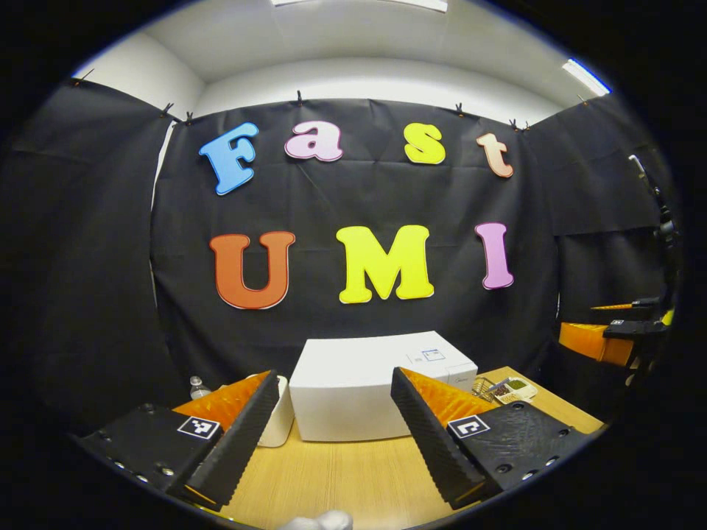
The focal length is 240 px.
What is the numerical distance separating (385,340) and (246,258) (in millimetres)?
533

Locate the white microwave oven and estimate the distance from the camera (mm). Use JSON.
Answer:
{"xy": [378, 386], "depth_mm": 387}

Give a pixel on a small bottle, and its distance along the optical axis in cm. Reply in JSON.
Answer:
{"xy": [198, 385], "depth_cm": 38.9}

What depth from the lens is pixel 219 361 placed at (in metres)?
0.69

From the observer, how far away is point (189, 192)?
685 millimetres

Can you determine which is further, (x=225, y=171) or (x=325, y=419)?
(x=225, y=171)

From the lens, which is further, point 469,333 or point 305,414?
point 469,333

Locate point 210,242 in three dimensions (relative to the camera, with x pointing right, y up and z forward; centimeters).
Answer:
(-49.6, 9.1, 70.7)

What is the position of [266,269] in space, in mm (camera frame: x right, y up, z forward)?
(-287, -18, 745)

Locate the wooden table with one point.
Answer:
(342, 479)

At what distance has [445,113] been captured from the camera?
0.85 meters

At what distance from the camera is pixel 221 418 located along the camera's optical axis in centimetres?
7.3

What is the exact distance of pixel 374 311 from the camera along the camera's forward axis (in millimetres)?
801

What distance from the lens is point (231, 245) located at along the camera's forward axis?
2.364ft

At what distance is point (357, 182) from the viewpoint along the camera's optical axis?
31.21 inches

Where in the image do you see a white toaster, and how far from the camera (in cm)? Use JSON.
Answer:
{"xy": [279, 412], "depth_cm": 41.2}

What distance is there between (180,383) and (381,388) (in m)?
0.81

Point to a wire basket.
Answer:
(482,386)

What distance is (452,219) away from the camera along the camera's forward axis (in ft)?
2.75

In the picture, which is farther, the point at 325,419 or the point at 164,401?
the point at 164,401

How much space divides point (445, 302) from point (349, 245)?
1.393 ft

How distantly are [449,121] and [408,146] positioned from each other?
342 mm
